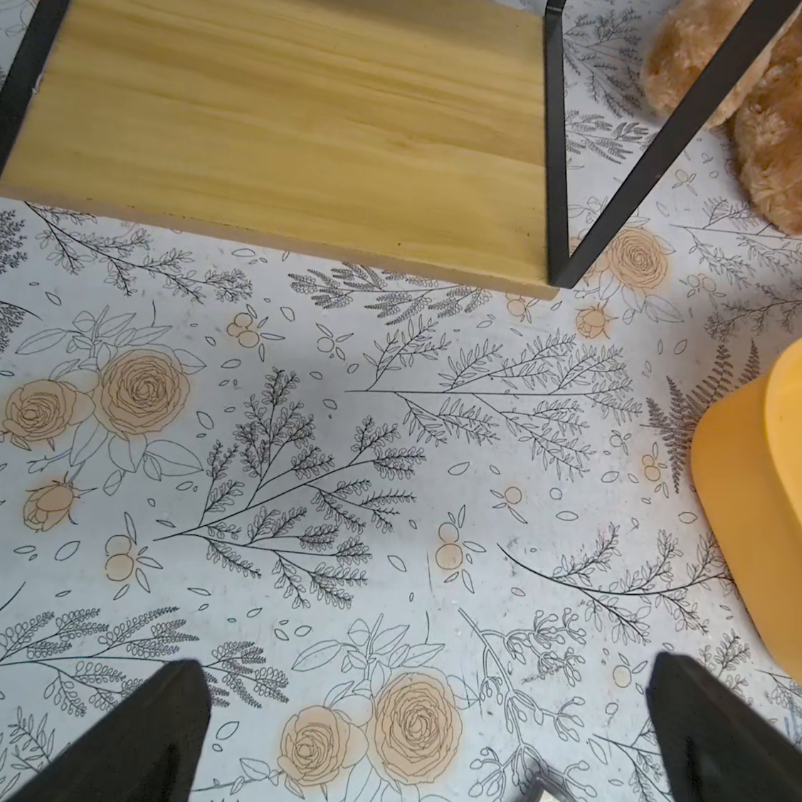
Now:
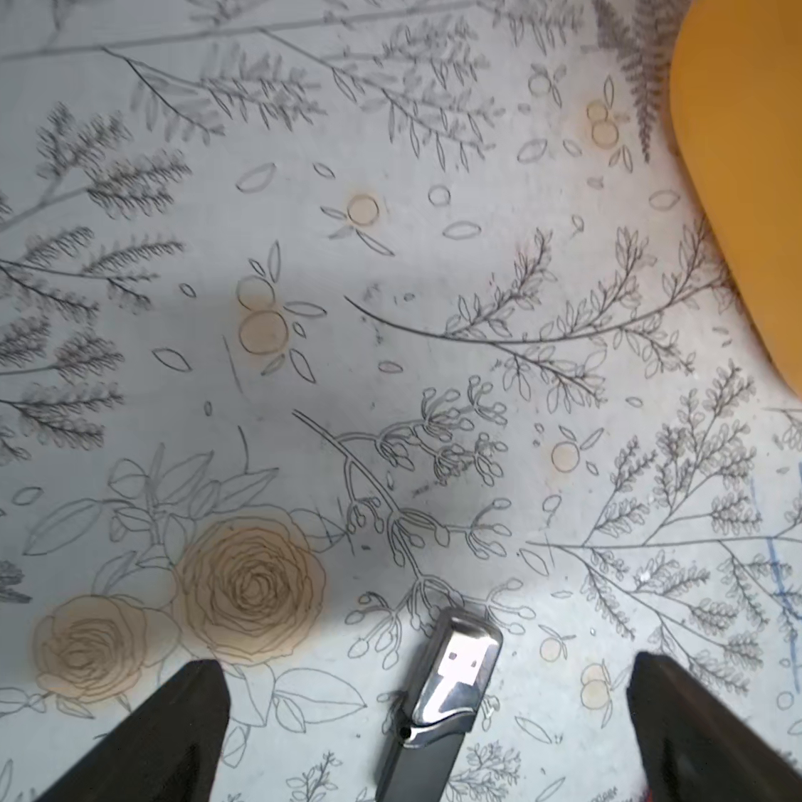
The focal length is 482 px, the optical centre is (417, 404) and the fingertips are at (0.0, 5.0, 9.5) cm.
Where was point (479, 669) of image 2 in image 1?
out of view
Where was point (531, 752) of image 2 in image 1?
out of view
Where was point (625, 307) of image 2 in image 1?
[663, 580]
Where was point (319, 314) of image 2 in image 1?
[481, 551]
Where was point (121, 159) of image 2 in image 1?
[393, 447]
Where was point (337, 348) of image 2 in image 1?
[489, 574]
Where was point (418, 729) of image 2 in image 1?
out of view
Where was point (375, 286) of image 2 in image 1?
[514, 540]
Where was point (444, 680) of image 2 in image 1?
out of view
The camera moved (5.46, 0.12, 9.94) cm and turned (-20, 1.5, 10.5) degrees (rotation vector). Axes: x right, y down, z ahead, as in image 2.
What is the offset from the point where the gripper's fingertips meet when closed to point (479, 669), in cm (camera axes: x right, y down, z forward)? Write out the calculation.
Same point in image 1: out of view, so can't triangulate
Estimated depth ≈ 13.5 cm
Right of the camera ≈ 1.7 cm
Down from the camera ≈ 7.0 cm
Offset = (right, down, depth) - fingertips = (1.7, 7.0, 13.5) - (0.0, 5.0, 9.5) = (1.7, 2.0, 4.0) cm
Between the fingers? no
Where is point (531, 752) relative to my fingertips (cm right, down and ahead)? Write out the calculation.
Same point in image 1: out of view, so can't triangulate
Estimated depth ≈ 14.5 cm
Right of the camera ≈ 3.4 cm
Down from the camera ≈ 9.8 cm
Offset = (right, down, depth) - fingertips = (3.4, 9.8, 14.5) - (0.0, 5.0, 9.5) = (3.4, 4.8, 5.0) cm
Between the fingers? no
